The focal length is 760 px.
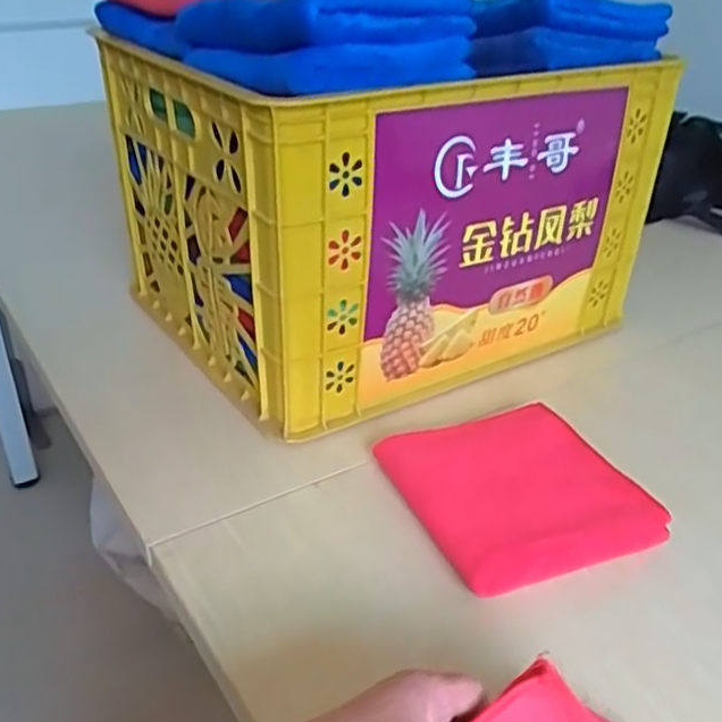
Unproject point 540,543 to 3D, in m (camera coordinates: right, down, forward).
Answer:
(0.127, 0.129, 0.536)

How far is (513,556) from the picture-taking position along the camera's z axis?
0.528 metres

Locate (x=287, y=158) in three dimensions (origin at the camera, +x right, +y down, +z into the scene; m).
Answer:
(-0.053, -0.148, 0.561)

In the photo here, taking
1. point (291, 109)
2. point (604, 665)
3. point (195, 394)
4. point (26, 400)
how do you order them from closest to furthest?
point (604, 665) → point (291, 109) → point (195, 394) → point (26, 400)

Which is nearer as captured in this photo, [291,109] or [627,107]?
[291,109]

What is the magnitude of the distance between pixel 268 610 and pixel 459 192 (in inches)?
14.81

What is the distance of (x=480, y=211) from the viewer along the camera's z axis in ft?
2.238

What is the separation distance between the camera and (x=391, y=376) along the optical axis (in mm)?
720

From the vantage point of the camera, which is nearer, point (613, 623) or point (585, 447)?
point (613, 623)

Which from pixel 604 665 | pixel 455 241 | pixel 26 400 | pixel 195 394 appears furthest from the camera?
pixel 26 400

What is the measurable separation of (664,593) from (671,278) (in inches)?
23.30

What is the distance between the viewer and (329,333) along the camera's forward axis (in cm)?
64.8

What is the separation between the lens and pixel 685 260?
1100 millimetres

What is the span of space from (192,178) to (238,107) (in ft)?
0.488

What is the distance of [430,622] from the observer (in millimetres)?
509

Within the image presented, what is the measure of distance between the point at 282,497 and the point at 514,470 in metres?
0.188

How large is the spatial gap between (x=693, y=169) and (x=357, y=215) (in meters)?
1.032

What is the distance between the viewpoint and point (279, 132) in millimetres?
553

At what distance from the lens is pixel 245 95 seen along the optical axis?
1.814 feet

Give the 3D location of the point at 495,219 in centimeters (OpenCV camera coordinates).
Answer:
(12.3, -12.9, 69.6)

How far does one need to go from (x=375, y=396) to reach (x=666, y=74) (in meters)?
0.441

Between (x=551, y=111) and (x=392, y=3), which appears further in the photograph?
(x=551, y=111)

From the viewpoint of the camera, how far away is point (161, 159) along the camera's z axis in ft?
2.541
